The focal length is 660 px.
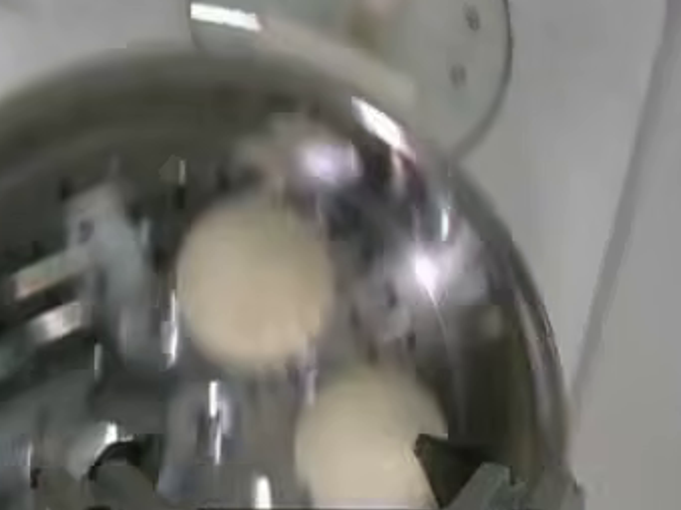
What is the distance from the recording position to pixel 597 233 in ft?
2.04

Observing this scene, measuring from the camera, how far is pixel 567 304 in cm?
59.0

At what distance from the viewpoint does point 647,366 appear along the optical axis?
0.56 m

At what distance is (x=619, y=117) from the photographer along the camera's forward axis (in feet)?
2.13

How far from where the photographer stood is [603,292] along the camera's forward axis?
2.000ft

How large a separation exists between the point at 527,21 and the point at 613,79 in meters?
0.10

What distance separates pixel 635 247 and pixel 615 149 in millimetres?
93

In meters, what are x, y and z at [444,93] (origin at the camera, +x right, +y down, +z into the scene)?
(0.084, -0.132, 0.572)

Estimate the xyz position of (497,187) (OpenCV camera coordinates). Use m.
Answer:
(0.129, -0.055, 0.579)

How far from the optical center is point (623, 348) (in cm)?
58.5

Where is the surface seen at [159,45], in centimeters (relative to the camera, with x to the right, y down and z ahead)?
(-12.6, -14.5, 45.6)

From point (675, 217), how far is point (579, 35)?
188mm

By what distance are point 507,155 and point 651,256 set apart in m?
0.15

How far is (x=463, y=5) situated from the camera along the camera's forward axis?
1.937 ft

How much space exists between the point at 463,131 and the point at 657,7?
0.919 ft

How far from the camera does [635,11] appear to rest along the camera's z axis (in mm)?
691

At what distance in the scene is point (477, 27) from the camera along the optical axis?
59.4cm

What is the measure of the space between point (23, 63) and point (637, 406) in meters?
0.52
